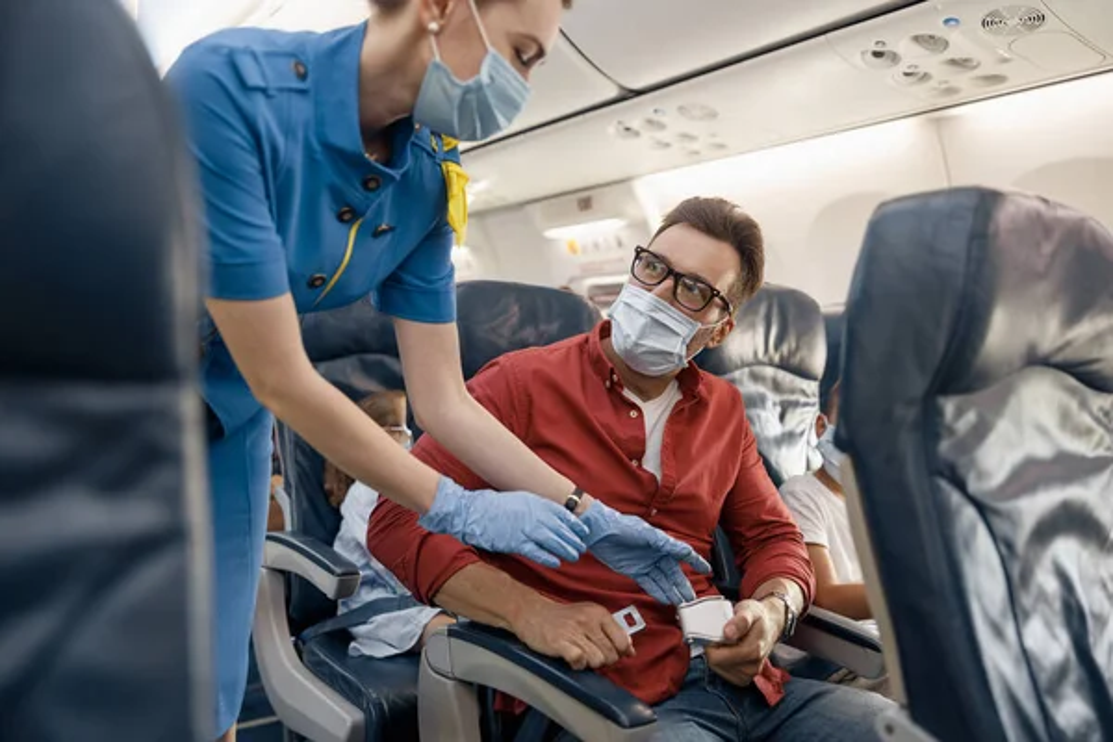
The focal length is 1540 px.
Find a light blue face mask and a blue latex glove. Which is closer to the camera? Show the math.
Light blue face mask: pixel (650, 332), depth: about 202.9 cm
Blue latex glove: pixel (507, 524), depth: about 168.1 cm
Compare the depths: 168.1 < 202.9
Closer to the camera: blue latex glove
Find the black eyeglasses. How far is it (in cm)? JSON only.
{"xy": [681, 281], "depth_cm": 207.5}
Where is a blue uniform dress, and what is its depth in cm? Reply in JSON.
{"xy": [295, 249], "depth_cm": 158.1}
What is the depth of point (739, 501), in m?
2.07
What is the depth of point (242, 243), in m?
1.46
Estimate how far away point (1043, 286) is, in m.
1.45
